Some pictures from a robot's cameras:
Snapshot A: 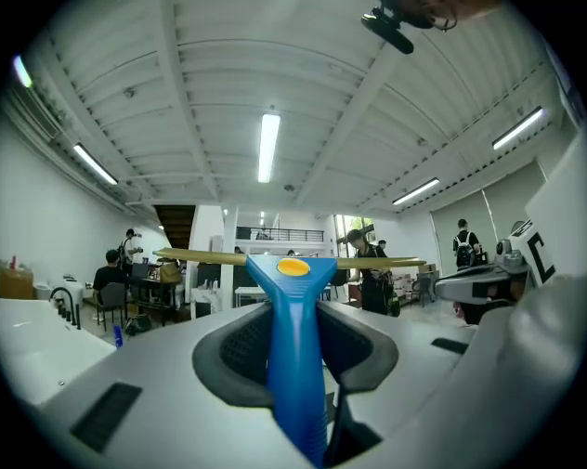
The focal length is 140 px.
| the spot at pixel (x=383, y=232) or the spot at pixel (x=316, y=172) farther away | the spot at pixel (x=383, y=232) |
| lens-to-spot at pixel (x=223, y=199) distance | 3.24 meters |
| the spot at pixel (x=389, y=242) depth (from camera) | 4.93 meters |
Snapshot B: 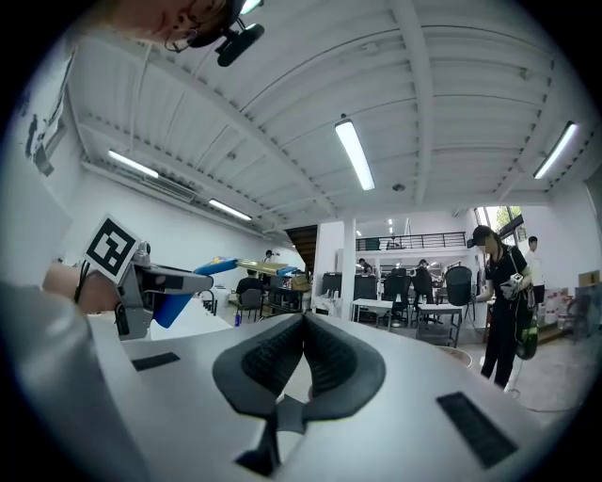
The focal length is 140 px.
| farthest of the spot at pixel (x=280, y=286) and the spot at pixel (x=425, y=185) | the spot at pixel (x=280, y=286) |
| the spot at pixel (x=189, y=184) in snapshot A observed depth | 2.77 meters |
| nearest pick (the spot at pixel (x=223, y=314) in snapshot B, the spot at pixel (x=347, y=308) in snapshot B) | the spot at pixel (x=347, y=308) in snapshot B |
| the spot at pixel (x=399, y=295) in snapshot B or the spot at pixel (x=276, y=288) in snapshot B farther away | the spot at pixel (x=276, y=288) in snapshot B |
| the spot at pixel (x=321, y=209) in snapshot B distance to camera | 3.88 meters |
